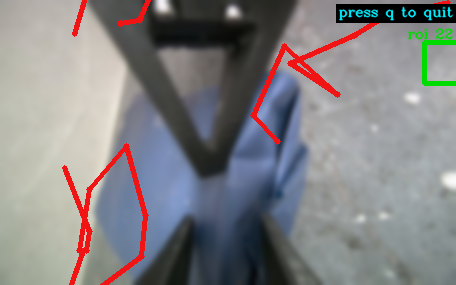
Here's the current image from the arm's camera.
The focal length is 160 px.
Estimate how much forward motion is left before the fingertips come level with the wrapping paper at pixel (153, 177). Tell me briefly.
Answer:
4.2 centimetres more.
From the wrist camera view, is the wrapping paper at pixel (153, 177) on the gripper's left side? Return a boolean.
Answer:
true
